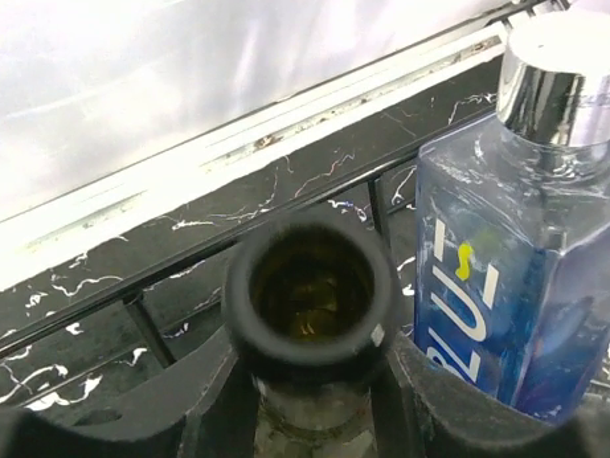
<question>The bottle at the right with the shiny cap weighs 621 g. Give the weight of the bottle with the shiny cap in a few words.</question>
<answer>621 g</answer>
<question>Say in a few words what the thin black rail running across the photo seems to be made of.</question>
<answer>Black-coated metal</answer>
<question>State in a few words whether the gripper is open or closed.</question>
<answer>Partly open, around an object</answer>
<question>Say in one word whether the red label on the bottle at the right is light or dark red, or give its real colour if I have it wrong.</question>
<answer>Blue</answer>
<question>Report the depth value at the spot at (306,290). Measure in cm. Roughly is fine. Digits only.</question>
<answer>12</answer>
